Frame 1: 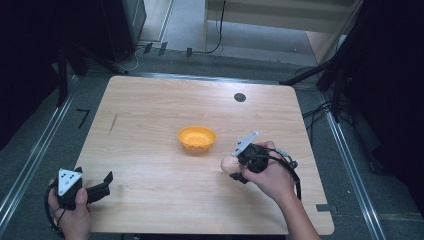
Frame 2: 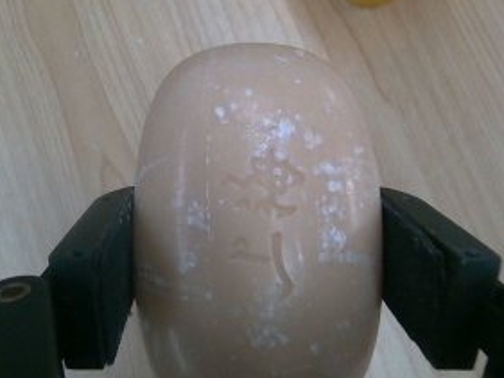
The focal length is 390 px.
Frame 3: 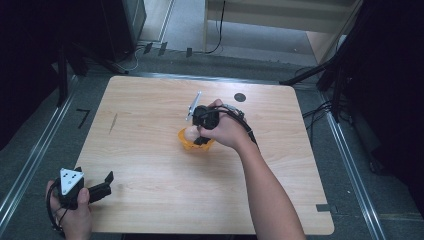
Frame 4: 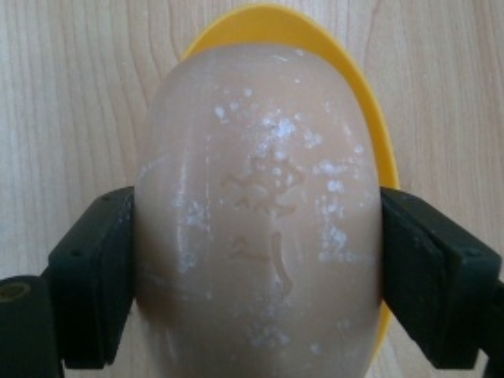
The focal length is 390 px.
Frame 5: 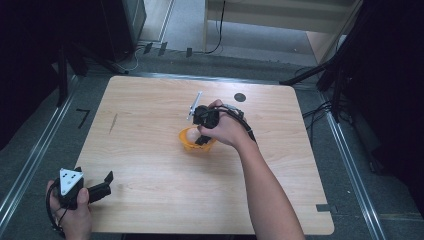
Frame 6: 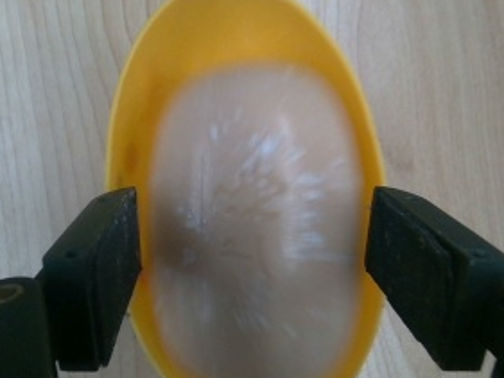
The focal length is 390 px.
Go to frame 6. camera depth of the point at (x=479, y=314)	7.2 cm
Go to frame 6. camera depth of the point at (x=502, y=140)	16.9 cm
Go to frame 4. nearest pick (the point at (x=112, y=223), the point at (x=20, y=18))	the point at (x=112, y=223)
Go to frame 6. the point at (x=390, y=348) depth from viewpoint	16.4 cm
